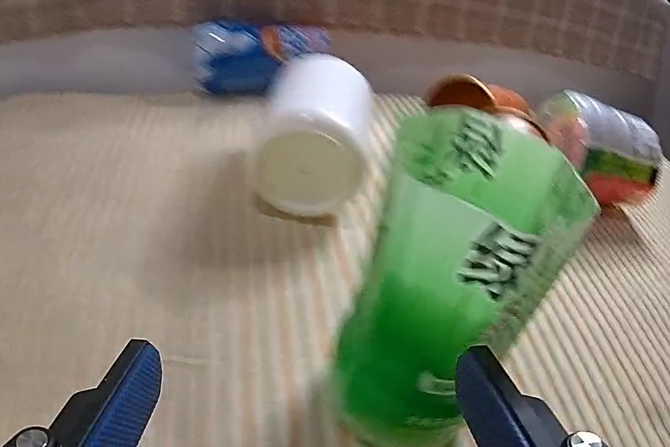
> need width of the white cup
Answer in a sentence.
That'd be about 2.3 in.
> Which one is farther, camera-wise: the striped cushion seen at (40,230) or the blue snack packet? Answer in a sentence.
The more distant is the blue snack packet.
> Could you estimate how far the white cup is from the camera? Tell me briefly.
About 9.9 in.
